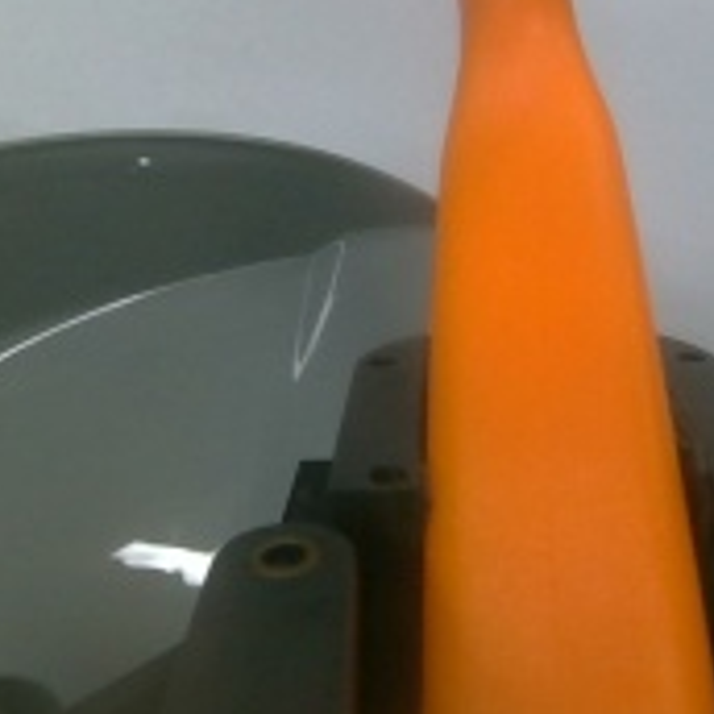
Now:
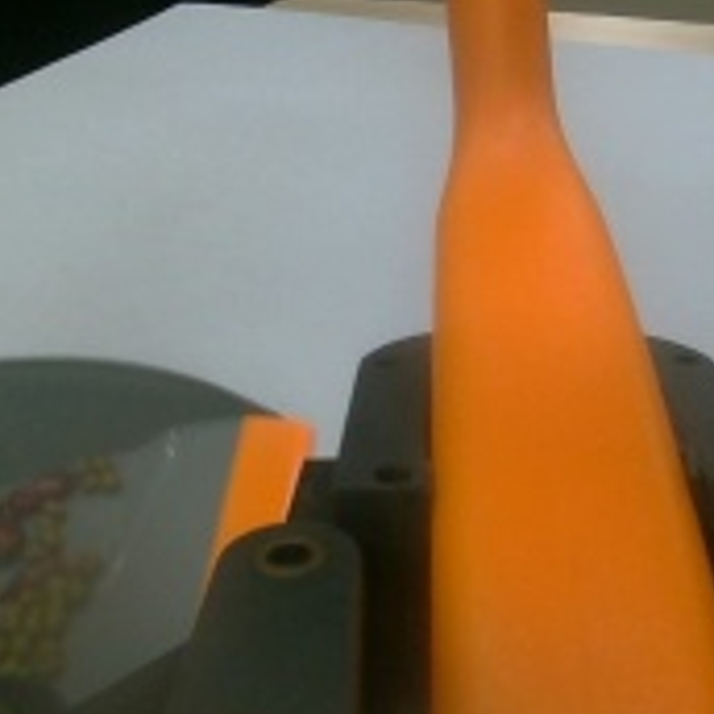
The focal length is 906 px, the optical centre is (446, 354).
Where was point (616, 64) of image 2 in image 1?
out of view
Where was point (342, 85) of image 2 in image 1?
out of view
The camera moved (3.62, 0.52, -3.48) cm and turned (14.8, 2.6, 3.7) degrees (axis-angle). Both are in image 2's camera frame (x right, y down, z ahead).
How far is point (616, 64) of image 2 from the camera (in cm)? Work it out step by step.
Match in image 1: out of view, so can't triangulate
Depth ≈ 40.1 cm
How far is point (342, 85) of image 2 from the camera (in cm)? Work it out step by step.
Match in image 1: out of view, so can't triangulate
Depth ≈ 41.6 cm
